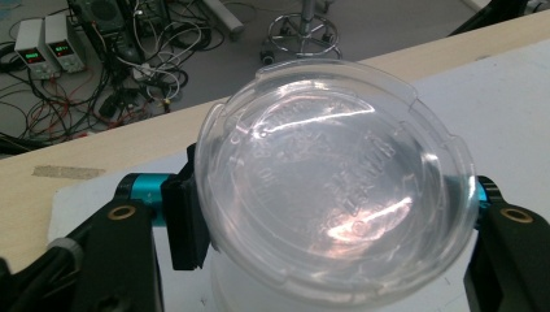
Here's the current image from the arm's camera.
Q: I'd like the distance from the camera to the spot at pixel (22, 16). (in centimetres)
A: The depth is 145.1 cm.
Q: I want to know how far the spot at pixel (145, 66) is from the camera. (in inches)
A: Estimated at 47.9 in.
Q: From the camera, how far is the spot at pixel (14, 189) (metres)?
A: Looks like 0.266 m.
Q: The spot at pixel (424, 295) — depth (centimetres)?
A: Somewhere near 21.1 cm.
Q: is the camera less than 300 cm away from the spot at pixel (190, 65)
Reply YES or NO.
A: YES
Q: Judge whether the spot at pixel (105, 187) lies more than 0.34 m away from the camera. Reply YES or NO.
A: NO
